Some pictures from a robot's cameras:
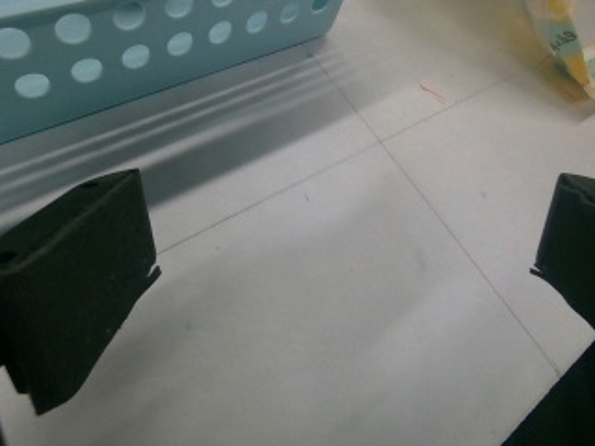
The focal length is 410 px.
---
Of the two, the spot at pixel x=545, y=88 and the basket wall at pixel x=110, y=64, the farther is the spot at pixel x=545, y=88.
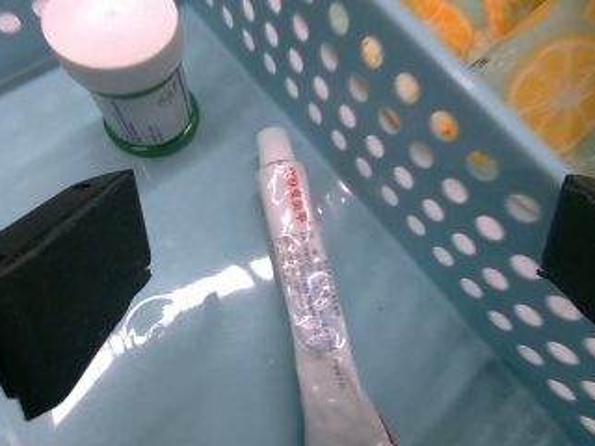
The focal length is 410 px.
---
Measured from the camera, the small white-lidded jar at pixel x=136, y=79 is 0.13 metres away.
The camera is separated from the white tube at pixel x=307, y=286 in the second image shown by 0.14 metres.
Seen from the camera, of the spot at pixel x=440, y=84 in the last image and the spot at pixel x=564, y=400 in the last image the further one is the spot at pixel x=564, y=400 in the last image.
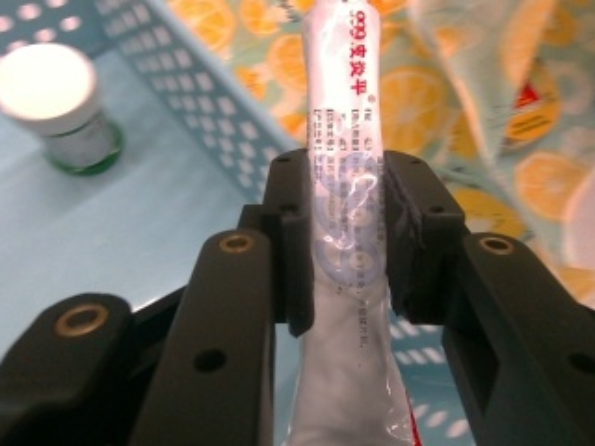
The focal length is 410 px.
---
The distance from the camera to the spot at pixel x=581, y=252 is 0.24 metres.
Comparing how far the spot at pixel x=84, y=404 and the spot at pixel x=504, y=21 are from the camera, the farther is the spot at pixel x=504, y=21.
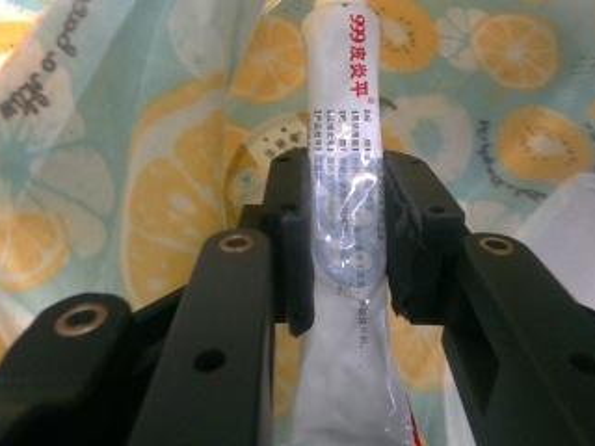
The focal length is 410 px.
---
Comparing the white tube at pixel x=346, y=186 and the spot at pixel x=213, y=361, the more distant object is the white tube at pixel x=346, y=186.
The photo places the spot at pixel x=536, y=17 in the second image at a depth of 0.15 metres.
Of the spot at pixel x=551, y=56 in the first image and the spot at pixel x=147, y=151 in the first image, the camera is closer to the spot at pixel x=147, y=151 in the first image.
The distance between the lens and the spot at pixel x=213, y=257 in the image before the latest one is 0.08 metres.
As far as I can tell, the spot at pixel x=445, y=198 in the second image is 0.13 metres from the camera.
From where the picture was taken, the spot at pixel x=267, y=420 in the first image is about 0.11 metres away.
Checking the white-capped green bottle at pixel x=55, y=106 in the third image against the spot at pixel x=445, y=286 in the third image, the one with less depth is the spot at pixel x=445, y=286 in the third image.
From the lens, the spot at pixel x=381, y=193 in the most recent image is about 0.09 metres away.
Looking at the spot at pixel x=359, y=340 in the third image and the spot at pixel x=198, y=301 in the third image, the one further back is the spot at pixel x=359, y=340 in the third image.
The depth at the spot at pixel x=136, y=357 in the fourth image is 0.07 metres.
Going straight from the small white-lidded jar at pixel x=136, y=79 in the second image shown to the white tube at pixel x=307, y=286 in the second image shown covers 0.09 metres.
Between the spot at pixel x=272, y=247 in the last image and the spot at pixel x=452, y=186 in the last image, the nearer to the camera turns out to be the spot at pixel x=272, y=247 in the last image.
